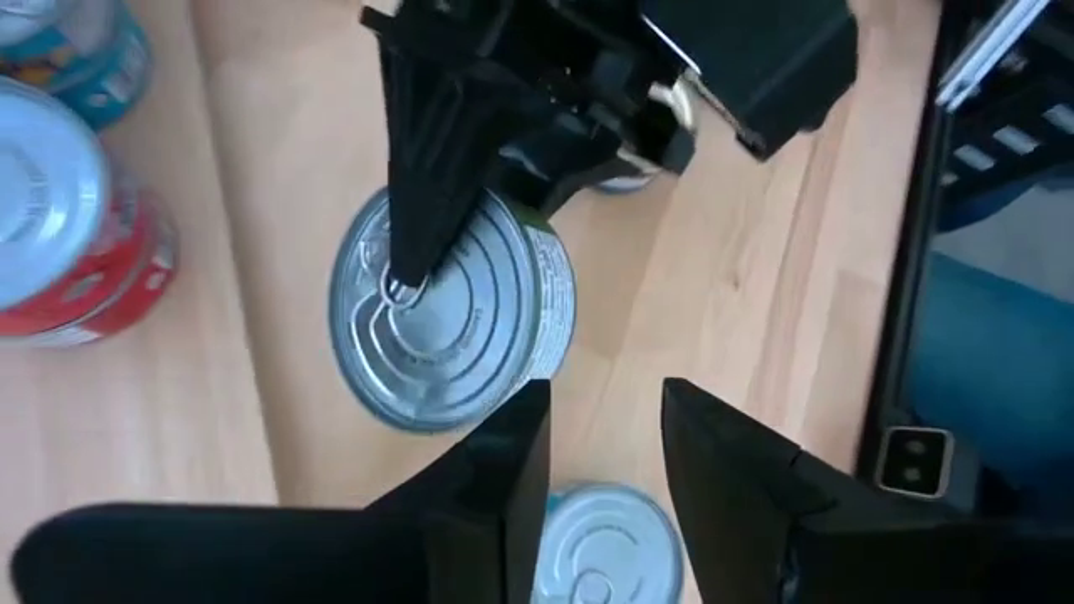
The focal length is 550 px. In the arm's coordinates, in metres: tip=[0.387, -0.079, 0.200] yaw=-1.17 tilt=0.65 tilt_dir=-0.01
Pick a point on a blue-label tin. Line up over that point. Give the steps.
Blue-label tin: at (57, 32)
Where the gripper would land: (453, 428)
Error right in the picture ≈ -0.163 m
Error up in the picture ≈ 0.138 m
Picture right, in the arm's axes = (cos(yaw), sin(yaw)) = (cos(-1.17), sin(-1.17)) = (0.390, -0.921)
Picture up, in the arm's axes = (-sin(yaw), cos(yaw)) = (0.921, 0.390)
Move = error right × picture right + error up × picture up = -0.163 × (0.390, -0.921) + 0.138 × (0.921, 0.390) = (0.064, 0.204) m
Target = tip + move = (0.387, -0.079) + (0.064, 0.204) = (0.451, 0.125) m
Distance to move = √(0.064² + 0.204²) = 0.214 m
Lined up before the move (within 0.02 m)? 0.214 ≥ 0.02, so no
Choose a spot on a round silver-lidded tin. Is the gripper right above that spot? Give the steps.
Round silver-lidded tin: at (442, 344)
Where the gripper would land: (453, 428)
Error right in the picture ≈ -0.023 m
Error up in the picture ≈ 0.023 m
Picture right, in the arm's axes = (cos(yaw), sin(yaw)) = (cos(-1.17), sin(-1.17)) = (0.390, -0.921)
Picture up, in the arm's axes = (-sin(yaw), cos(yaw)) = (0.921, 0.390)
Move = error right × picture right + error up × picture up = -0.023 × (0.390, -0.921) + 0.023 × (0.921, 0.390) = (0.012, 0.030) m
Target = tip + move = (0.387, -0.079) + (0.012, 0.030) = (0.399, -0.049) m
Distance to move = √(0.012² + 0.030²) = 0.032 m
Lined up (within 0.02 m)? 0.032 ≥ 0.02, so no
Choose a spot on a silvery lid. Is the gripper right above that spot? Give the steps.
Silvery lid: at (54, 161)
Where the gripper would land: (453, 428)
Error right in the picture ≈ -0.148 m
Error up in the picture ≈ 0.081 m
Picture right, in the arm's axes = (cos(yaw), sin(yaw)) = (cos(-1.17), sin(-1.17)) = (0.390, -0.921)
Picture up, in the arm's axes = (-sin(yaw), cos(yaw)) = (0.921, 0.390)
Move = error right × picture right + error up × picture up = -0.148 × (0.390, -0.921) + 0.081 × (0.921, 0.390) = (0.017, 0.168) m
Target = tip + move = (0.387, -0.079) + (0.017, 0.168) = (0.404, 0.089) m
Distance to move = √(0.017² + 0.168²) = 0.169 m
Lined up (within 0.02 m)? 0.169 ≥ 0.02, so no
